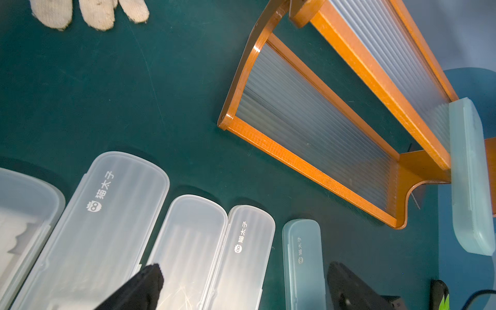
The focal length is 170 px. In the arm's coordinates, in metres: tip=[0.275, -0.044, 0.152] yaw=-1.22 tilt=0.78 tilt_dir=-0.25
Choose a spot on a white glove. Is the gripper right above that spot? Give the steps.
White glove: pixel (52, 12)
Going straight down, the gripper lands at: (193, 228)
Error right in the picture ≈ -0.142 m
Error up in the picture ≈ 0.206 m
Picture right, in the arm's axes = (cos(yaw), sin(yaw)) = (cos(-1.22), sin(-1.22)) = (0.344, -0.939)
Picture up, in the arm's axes = (-sin(yaw), cos(yaw)) = (0.939, 0.344)
Move = error right * picture right + error up * picture up = -0.142 * (0.344, -0.939) + 0.206 * (0.939, 0.344) = (0.145, 0.204) m
New position = tip + move = (0.275, -0.044) + (0.145, 0.204) = (0.420, 0.160) m
Distance to move = sqrt(0.145^2 + 0.204^2) = 0.250 m
Lined up (within 0.02 m)? 0.250 >= 0.02, so no
